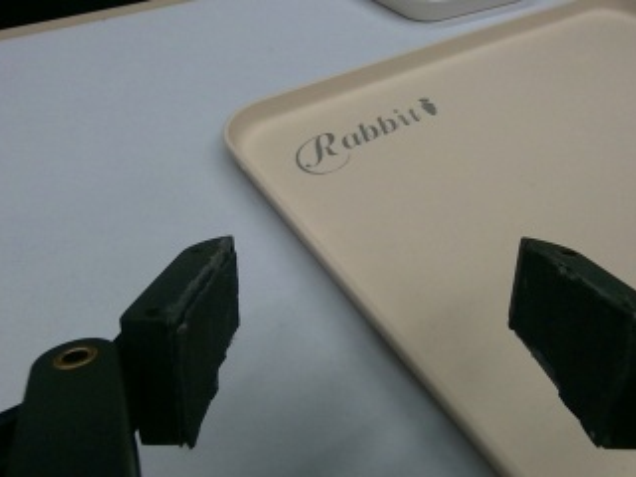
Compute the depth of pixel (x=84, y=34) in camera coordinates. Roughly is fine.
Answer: 379 millimeters.
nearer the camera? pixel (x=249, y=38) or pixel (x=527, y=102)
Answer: Pixel (x=527, y=102).
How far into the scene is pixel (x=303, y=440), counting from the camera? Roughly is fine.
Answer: 144 millimeters.
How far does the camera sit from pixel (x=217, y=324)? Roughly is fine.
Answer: 86 millimeters.
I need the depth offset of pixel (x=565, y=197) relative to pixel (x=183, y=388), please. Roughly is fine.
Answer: 141 millimeters.
